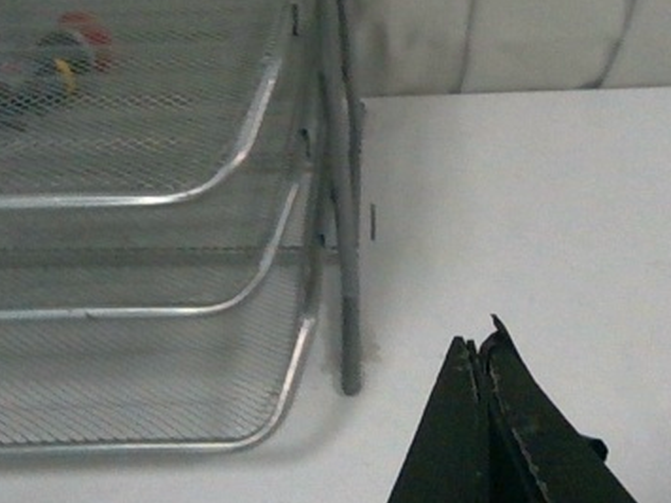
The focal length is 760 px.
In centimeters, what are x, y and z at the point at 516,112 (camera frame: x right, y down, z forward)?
(14.5, -11.1, 58.8)

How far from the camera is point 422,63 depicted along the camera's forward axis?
0.587 m

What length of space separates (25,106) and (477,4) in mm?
345

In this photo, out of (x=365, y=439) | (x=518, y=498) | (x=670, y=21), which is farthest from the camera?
(x=670, y=21)

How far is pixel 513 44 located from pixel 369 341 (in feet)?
0.954

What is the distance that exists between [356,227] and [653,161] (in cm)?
24.9

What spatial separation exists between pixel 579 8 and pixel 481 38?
78mm

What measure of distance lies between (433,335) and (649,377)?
0.113 meters

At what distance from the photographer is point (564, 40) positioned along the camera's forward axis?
56.9 cm

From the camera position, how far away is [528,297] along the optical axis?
1.417ft

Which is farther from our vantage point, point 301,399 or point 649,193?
point 649,193

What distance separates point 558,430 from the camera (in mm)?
79

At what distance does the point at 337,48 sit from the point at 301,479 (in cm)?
20.2

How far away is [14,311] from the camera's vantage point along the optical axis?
297mm

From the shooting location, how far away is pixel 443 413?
8.3 cm

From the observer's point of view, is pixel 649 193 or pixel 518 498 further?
pixel 649 193

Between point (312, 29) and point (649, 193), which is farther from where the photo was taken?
point (649, 193)

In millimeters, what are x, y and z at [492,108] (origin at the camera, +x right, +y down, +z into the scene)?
(127, -115, 595)

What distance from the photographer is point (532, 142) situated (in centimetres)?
55.3

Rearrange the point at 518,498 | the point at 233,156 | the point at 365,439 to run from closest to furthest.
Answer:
the point at 518,498 → the point at 233,156 → the point at 365,439

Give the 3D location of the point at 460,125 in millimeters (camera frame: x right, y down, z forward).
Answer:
(98, -98, 578)

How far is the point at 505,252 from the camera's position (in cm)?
46.3

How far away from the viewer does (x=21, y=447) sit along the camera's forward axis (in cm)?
34.4
